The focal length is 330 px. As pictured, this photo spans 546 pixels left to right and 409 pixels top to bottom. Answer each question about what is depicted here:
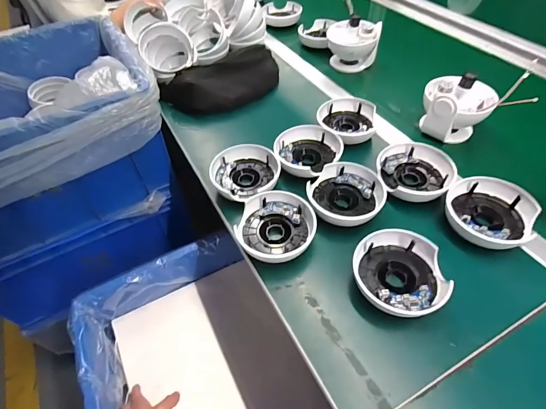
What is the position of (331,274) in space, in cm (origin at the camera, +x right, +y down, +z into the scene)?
(8.8, 10.6, 50.5)

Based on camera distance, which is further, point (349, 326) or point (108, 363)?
point (108, 363)

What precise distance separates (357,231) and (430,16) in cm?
86.5

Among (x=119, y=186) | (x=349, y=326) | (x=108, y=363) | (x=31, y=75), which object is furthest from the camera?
(x=31, y=75)

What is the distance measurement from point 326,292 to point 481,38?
2.710ft

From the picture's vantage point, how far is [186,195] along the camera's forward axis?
0.78 metres

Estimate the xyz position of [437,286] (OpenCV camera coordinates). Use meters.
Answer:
(0.214, 0.107, 0.443)

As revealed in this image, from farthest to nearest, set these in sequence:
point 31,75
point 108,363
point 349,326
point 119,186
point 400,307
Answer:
point 31,75 → point 119,186 → point 108,363 → point 349,326 → point 400,307

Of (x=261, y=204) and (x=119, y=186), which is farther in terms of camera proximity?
(x=119, y=186)

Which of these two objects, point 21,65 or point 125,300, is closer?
point 125,300

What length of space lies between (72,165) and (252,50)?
1.587ft

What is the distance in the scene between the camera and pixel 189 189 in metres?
0.77

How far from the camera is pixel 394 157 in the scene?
58.0 centimetres

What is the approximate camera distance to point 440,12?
1.03 m

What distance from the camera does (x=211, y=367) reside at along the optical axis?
2.221 ft

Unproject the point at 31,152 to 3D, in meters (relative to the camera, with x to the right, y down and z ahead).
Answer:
(-0.424, -0.090, 0.557)

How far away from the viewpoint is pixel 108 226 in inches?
30.08

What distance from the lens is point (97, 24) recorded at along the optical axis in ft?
2.59

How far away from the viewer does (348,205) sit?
0.54 m

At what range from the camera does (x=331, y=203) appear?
536 millimetres

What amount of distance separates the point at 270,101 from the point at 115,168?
37.5cm

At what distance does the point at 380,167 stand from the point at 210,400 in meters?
0.55

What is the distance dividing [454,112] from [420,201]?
18.0 centimetres
